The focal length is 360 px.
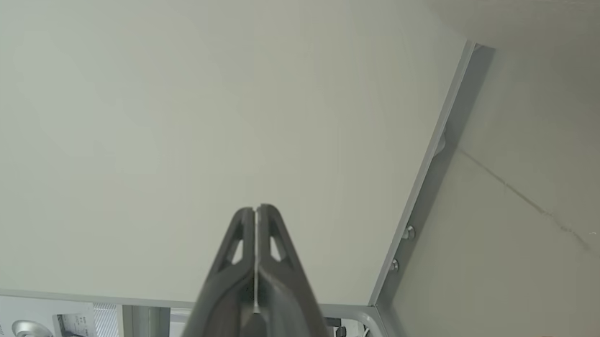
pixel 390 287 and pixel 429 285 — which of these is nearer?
pixel 429 285

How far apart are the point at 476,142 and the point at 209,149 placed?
1.736ft

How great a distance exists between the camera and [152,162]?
0.68 metres

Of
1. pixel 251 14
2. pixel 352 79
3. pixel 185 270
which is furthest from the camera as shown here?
pixel 185 270

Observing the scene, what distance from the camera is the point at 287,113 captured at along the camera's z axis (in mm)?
701

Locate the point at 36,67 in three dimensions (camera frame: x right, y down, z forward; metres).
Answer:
(-0.459, -0.177, 0.552)

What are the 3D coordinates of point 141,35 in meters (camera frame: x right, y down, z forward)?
(-0.277, -0.233, 0.580)

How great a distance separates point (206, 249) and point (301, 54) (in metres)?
0.47

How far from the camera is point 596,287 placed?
0.50 m

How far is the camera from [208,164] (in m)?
0.71

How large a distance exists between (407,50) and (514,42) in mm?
450

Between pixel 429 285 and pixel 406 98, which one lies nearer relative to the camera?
pixel 406 98

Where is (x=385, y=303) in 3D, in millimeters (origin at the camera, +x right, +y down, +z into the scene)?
(231, 372, 1028)

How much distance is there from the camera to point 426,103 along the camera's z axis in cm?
75.1

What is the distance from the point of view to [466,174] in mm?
769

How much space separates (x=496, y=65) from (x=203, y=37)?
0.55 m

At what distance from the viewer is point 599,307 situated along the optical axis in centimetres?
49.4

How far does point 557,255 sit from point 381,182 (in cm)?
33.2

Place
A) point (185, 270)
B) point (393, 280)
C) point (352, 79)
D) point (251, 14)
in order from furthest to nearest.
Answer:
1. point (393, 280)
2. point (185, 270)
3. point (352, 79)
4. point (251, 14)

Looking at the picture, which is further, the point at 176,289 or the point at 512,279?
the point at 176,289

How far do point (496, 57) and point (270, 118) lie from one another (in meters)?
0.44

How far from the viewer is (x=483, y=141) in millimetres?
732

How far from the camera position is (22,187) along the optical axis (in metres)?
0.64
